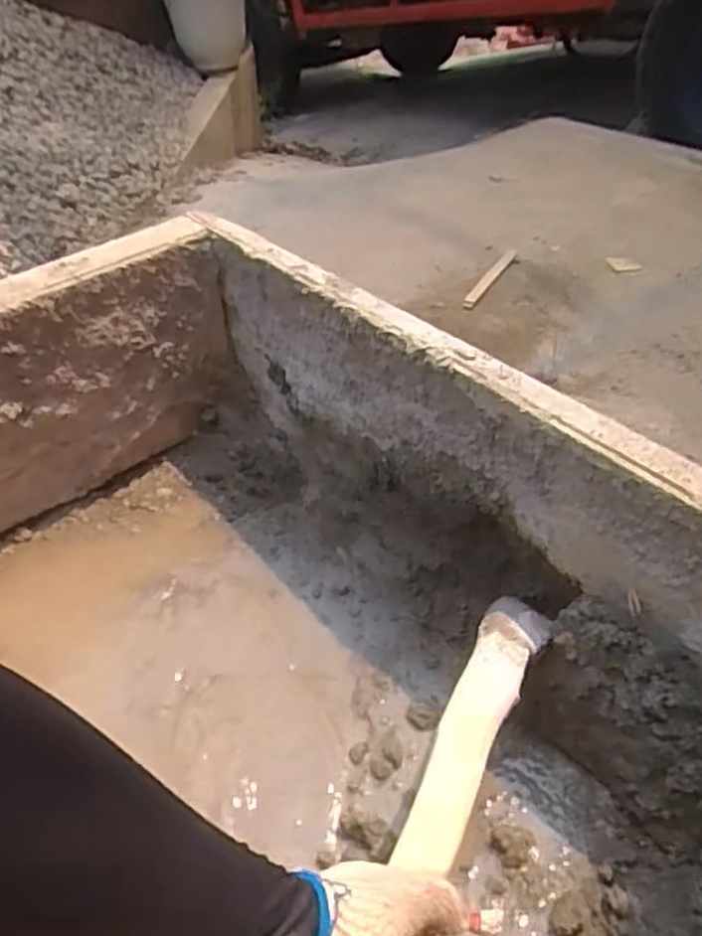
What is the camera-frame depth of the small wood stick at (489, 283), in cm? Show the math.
Opposite edges: (515, 250), (463, 308)
True size across the line of sight ≈ 16.6 cm
Size in the image = sqrt((515 - 463)^2 + (308 - 250)^2) = 78 px
Focal length ≈ 750 px
Distance = focal length * true size / size in the image = 750 * 16.6 / 78 = 159.6 cm
